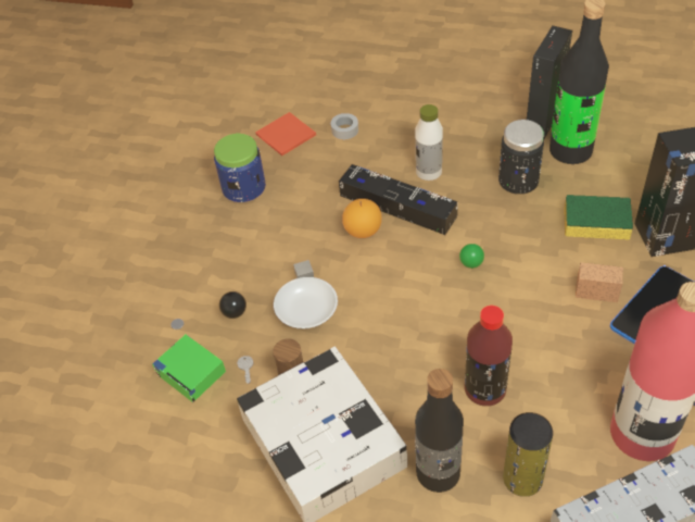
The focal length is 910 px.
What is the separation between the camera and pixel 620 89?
1.698 metres

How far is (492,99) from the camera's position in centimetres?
170.5

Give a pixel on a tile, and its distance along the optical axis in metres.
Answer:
[286, 134], 1.672 metres

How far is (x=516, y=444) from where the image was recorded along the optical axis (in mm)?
1100

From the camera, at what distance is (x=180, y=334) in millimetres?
1402

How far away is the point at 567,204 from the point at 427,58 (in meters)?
0.489

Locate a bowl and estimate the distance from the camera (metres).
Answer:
[305,302], 1.420 metres

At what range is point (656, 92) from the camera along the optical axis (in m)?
1.685

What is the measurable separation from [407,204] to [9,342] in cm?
66.9

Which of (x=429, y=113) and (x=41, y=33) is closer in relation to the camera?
(x=429, y=113)

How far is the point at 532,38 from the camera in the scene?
181.5cm

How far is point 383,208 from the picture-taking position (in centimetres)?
152.8

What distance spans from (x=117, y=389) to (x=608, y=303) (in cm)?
75.2

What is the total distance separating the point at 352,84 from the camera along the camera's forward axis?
1761 mm

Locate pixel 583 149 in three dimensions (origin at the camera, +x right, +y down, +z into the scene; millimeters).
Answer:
(406, -191, 1556)

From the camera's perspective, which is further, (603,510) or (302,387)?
(302,387)

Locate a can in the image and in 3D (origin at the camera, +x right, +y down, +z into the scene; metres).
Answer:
(527, 454), at (0.219, 0.234, 1.101)

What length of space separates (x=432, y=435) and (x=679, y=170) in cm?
53.8

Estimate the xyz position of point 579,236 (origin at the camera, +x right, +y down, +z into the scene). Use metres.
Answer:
(0.376, -0.040, 1.469)

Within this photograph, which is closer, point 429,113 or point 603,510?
point 603,510

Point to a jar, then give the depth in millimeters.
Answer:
(520, 157), 1470 millimeters
